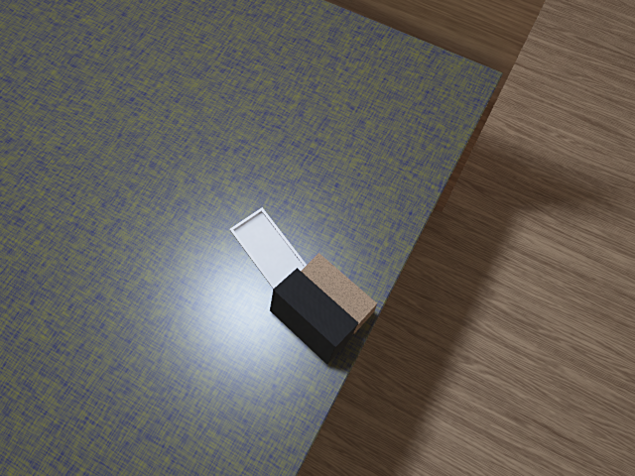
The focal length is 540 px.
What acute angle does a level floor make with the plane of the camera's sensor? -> 21°
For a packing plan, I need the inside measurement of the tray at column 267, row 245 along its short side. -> 5.5 centimetres
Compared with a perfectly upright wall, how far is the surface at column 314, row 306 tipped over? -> 76°
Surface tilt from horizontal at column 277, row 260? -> 0°
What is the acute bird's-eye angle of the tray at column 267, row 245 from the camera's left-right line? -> 54°
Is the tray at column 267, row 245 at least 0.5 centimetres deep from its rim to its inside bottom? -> yep
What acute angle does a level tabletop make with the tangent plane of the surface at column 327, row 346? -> 75°
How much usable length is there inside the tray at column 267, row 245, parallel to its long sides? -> 11.7 centimetres
